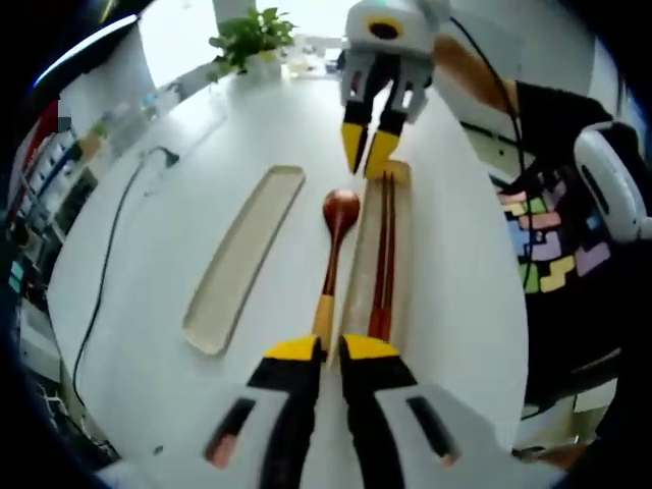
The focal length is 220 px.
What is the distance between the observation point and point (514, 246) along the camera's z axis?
0.702 feet

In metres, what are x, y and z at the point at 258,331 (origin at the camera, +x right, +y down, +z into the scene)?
(-0.064, 0.077, 0.164)

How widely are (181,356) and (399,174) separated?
323 mm

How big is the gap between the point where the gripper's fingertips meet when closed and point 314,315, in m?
0.049

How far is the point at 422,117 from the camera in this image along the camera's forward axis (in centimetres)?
37.3

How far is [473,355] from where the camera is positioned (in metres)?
0.138

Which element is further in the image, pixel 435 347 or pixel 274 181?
pixel 274 181

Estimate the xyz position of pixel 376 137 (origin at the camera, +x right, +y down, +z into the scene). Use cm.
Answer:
(3.8, -9.2, 16.9)

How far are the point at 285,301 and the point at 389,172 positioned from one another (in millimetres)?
197

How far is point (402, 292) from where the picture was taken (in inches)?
6.95

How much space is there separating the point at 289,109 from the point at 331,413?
530 mm

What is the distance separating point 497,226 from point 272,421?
0.949 ft

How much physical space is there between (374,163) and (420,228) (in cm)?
8.6

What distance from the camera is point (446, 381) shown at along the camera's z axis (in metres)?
0.129

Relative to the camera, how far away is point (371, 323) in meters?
0.161

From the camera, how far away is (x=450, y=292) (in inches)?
6.79

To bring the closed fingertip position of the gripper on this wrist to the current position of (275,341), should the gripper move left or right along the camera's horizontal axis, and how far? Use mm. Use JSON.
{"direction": "left", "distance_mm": 45}

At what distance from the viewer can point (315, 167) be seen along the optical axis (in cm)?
27.8

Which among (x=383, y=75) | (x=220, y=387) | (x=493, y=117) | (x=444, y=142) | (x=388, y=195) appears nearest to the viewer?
(x=220, y=387)

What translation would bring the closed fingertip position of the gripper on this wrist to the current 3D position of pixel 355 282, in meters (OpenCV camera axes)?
(0.022, -0.015, 0.060)

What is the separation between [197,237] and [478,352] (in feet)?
1.065

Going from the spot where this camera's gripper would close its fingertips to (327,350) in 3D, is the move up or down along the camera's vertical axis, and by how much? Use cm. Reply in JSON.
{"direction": "down", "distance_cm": 3.4}

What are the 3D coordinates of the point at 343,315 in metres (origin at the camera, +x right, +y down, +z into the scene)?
(0.009, 0.060, 0.168)

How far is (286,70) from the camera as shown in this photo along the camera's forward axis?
25.53 inches

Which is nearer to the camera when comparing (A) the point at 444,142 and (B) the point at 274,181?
(B) the point at 274,181

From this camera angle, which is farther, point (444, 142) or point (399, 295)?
point (444, 142)

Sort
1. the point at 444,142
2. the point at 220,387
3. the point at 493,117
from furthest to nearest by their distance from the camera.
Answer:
the point at 493,117
the point at 444,142
the point at 220,387
